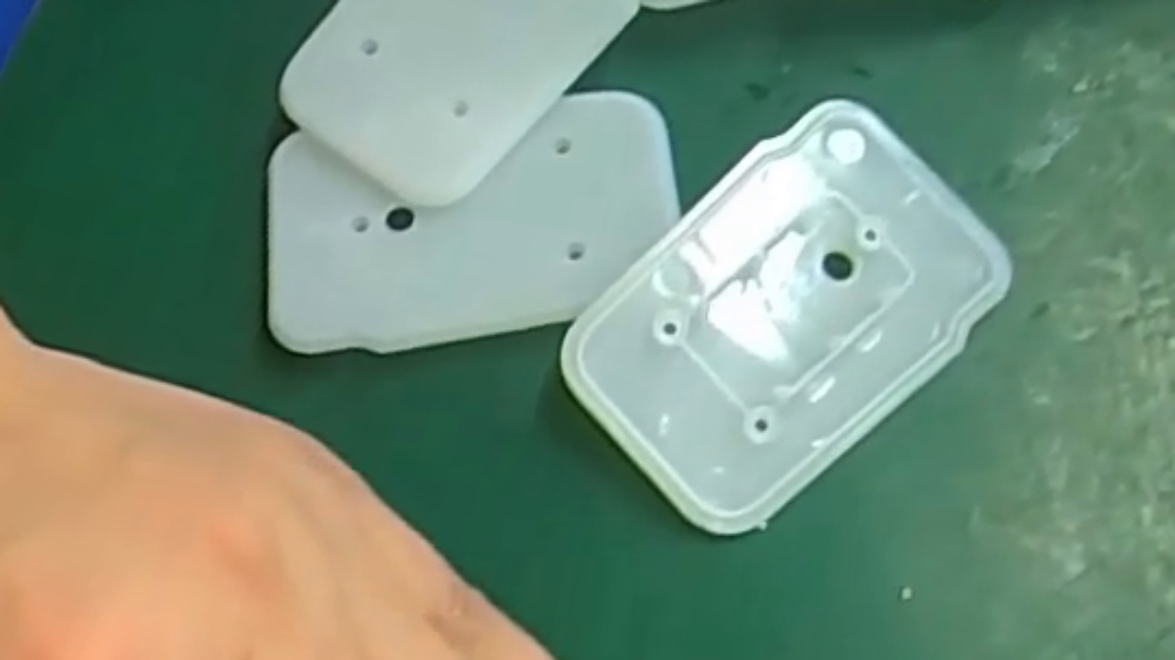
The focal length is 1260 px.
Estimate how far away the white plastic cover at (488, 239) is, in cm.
21.0
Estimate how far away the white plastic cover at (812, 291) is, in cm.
19.8
